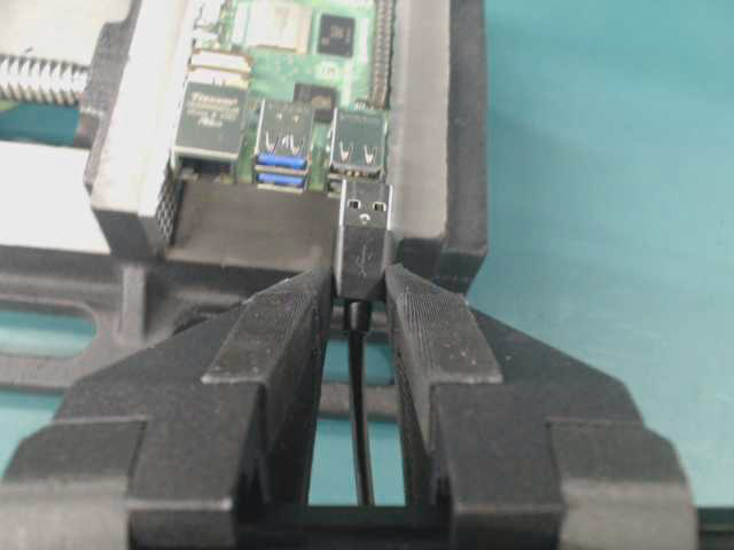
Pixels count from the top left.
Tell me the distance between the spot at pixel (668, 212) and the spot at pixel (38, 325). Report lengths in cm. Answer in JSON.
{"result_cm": 21.2}
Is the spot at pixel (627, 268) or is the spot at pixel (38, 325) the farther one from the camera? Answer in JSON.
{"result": "spot at pixel (627, 268)"}
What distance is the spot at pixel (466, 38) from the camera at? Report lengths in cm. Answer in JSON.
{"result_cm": 21.8}
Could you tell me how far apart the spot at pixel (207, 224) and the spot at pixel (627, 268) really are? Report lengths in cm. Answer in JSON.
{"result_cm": 14.7}
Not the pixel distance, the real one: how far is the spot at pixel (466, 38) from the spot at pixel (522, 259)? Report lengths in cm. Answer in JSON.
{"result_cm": 7.5}
